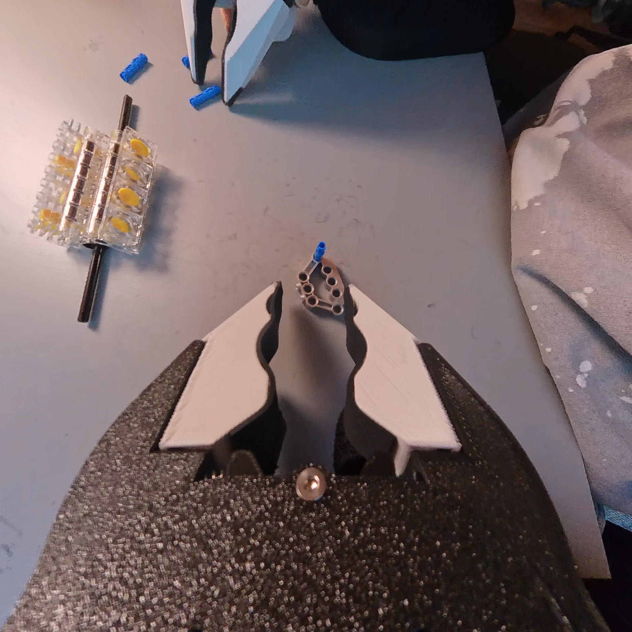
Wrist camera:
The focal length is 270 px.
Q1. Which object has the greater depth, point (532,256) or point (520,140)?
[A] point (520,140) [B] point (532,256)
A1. A

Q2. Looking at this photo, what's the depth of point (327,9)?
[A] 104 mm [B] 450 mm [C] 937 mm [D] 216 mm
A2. D

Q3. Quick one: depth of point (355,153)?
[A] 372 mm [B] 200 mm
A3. B

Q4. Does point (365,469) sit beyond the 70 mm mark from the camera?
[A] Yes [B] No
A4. B

